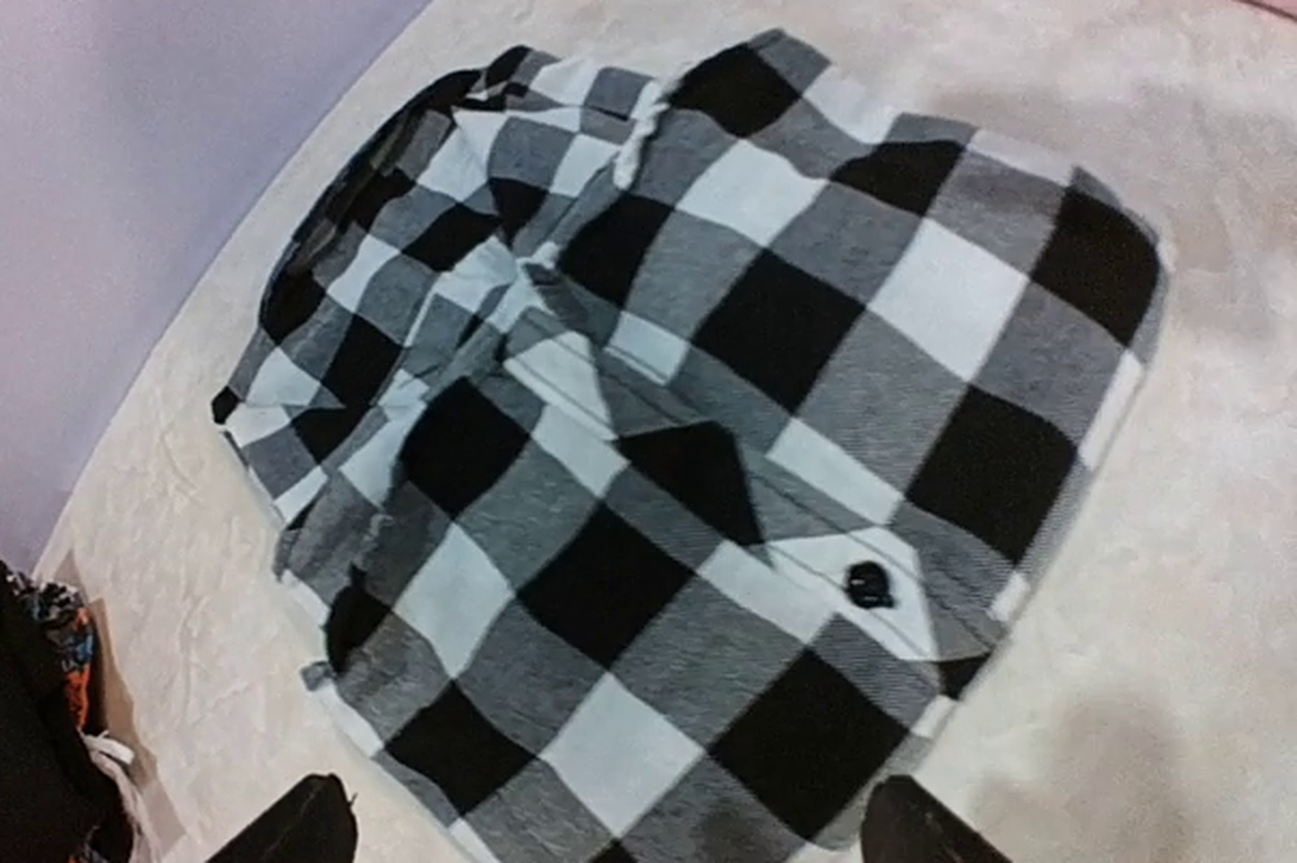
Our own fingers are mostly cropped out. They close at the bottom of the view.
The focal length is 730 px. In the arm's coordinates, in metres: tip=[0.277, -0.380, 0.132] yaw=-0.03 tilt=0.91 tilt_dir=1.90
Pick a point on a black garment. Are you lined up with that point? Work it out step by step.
Black garment: pixel (16, 795)
Spot straight below the gripper: (769, 779)
Gap right in the picture ≈ -0.353 m
Gap up in the picture ≈ -0.053 m
Picture right, in the arm's axes = (cos(yaw), sin(yaw)) = (cos(-0.03), sin(-0.03)) = (1.000, -0.030)
Picture up, in the arm's axes = (-sin(yaw), cos(yaw)) = (0.030, 1.000)
Move = gap right × picture right + gap up × picture up = -0.353 × (1.000, -0.030) + (-0.053) × (0.030, 1.000) = (-0.355, -0.042) m
Goal = tip + move = (0.277, -0.380) + (-0.355, -0.042) = (-0.078, -0.422) m
Distance to move = √((-0.355)² + (-0.042)²) = 0.357 m
Lined up (within 0.02 m)? 0.357 ≥ 0.02, so no
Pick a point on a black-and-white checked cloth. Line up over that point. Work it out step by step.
Black-and-white checked cloth: pixel (675, 415)
Spot straight below the gripper: (769, 779)
Gap right in the picture ≈ -0.018 m
Gap up in the picture ≈ 0.103 m
Picture right, in the arm's axes = (cos(yaw), sin(yaw)) = (cos(-0.03), sin(-0.03)) = (1.000, -0.030)
Picture up, in the arm's axes = (-sin(yaw), cos(yaw)) = (0.030, 1.000)
Move = gap right × picture right + gap up × picture up = -0.018 × (1.000, -0.030) + 0.103 × (0.030, 1.000) = (-0.015, 0.104) m
Goal = tip + move = (0.277, -0.380) + (-0.015, 0.104) = (0.262, -0.276) m
Distance to move = √((-0.015)² + 0.104²) = 0.105 m
Lined up to begin with (within 0.02 m)? 0.105 ≥ 0.02, so no
